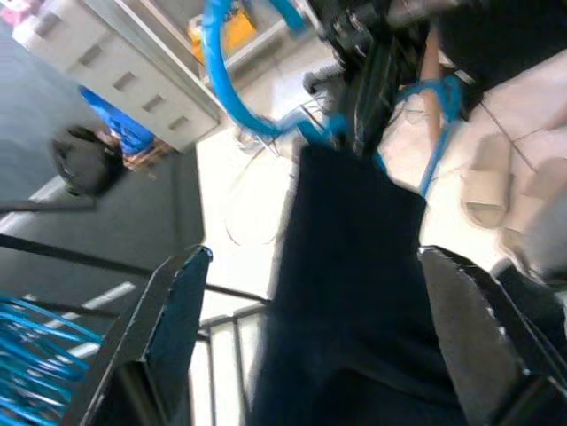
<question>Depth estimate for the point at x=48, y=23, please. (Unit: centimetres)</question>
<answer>116.2 cm</answer>
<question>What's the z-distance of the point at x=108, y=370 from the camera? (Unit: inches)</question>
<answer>2.5 in</answer>
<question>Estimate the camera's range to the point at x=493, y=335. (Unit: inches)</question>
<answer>2.8 in</answer>
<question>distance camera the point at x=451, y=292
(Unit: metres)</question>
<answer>0.090 m</answer>
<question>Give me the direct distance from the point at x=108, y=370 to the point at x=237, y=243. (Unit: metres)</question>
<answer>1.249 m</answer>
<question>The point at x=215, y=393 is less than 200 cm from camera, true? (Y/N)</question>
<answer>Y</answer>
